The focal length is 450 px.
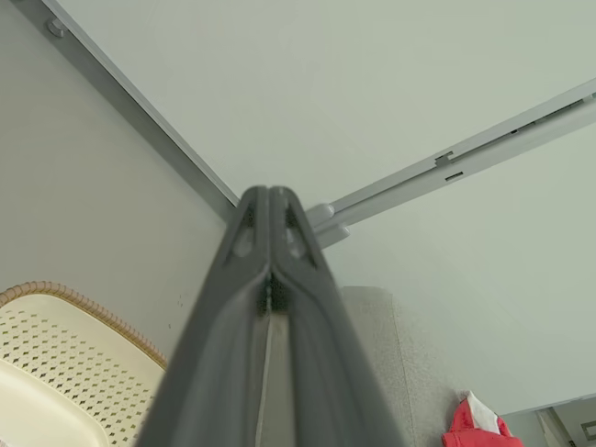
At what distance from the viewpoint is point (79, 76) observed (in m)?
0.777

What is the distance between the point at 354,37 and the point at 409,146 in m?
0.242

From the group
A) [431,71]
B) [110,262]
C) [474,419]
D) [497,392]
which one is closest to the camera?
[474,419]

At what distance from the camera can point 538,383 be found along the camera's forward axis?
4.527 feet

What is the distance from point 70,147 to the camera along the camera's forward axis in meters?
0.699

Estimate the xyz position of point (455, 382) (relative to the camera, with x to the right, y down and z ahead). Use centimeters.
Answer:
(23.8, 24.0, 73.4)

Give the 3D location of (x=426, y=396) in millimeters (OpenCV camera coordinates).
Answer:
(173, 232, 651)

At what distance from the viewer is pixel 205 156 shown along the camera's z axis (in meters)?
0.880

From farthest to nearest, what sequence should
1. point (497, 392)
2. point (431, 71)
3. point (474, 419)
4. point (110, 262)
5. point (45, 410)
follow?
point (497, 392), point (431, 71), point (110, 262), point (474, 419), point (45, 410)

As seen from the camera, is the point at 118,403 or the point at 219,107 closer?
the point at 118,403

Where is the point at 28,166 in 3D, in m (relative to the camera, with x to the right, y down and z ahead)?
(-0.392, -0.081, 0.615)

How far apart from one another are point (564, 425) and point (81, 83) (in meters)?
4.964

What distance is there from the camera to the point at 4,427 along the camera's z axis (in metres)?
0.471

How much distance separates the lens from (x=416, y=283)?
1.116 m

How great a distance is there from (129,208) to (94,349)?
0.326 metres

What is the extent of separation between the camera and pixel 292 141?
857 millimetres

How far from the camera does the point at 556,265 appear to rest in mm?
1061

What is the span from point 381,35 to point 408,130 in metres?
0.193

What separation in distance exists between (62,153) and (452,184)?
72.1 centimetres

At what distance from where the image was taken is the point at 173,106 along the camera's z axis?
80.5 centimetres

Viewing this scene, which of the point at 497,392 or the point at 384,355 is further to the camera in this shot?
the point at 497,392

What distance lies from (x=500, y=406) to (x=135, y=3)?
1485 mm

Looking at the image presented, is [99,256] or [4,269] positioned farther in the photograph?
[99,256]
